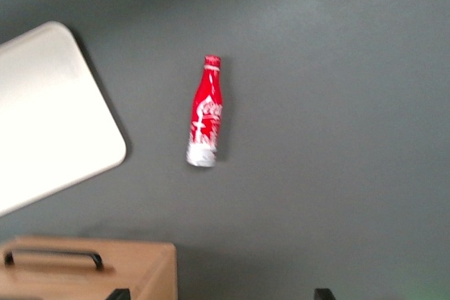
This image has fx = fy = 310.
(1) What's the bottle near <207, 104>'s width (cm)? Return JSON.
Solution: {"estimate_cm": 5.0}
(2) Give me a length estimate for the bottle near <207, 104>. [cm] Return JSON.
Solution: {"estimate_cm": 18.5}
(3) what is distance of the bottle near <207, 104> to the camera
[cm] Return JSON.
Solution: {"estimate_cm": 52.5}
